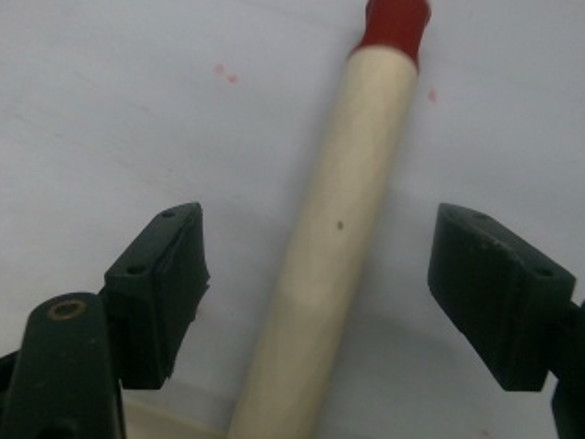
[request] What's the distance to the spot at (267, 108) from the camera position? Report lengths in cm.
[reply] 13.8 centimeters
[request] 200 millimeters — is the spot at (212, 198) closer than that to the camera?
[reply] yes
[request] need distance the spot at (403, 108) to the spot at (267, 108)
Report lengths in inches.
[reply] 1.8 inches
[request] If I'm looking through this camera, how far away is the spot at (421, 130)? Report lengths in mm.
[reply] 139 millimeters
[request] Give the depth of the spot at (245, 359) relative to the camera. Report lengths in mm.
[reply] 115 millimeters
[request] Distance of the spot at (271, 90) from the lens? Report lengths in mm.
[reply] 140 millimeters
